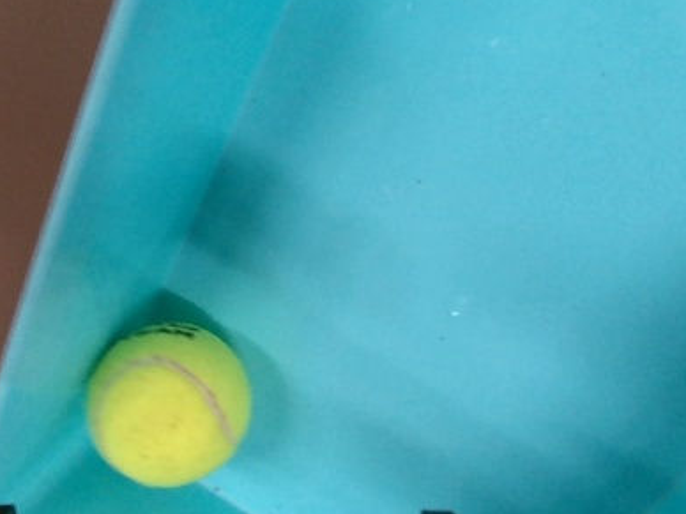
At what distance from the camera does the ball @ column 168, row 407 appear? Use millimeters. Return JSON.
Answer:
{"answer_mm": 255}
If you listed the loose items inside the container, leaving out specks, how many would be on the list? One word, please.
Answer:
One
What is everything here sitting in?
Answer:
A turquoise tray or bin
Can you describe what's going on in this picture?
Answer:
A yellow-green tennis ball with a pale seam and some dark printing rests in the corner of a turquoise tray or bin. The rest of the tray looks empty apart from a few tiny specks and soft shadows. A strip of brown surface shows outside the tray at the upper left.
